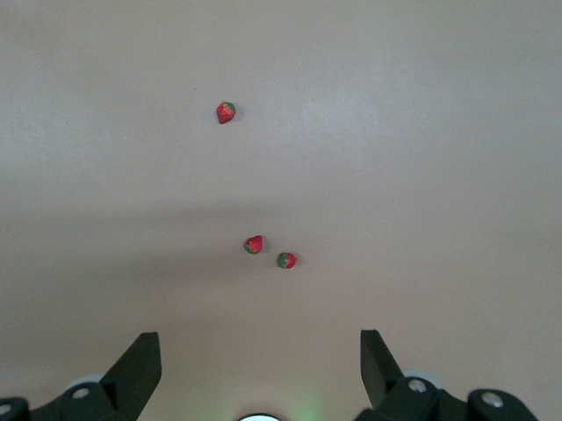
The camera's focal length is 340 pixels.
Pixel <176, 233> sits 660 millimeters from the camera.
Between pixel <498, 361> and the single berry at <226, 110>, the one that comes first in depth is the single berry at <226, 110>.
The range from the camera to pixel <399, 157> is 635 millimeters.
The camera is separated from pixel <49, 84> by 607 millimeters.
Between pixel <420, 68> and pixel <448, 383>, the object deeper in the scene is pixel <448, 383>.
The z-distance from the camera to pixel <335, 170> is 640 millimeters.
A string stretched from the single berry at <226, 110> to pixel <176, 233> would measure 253 millimeters.
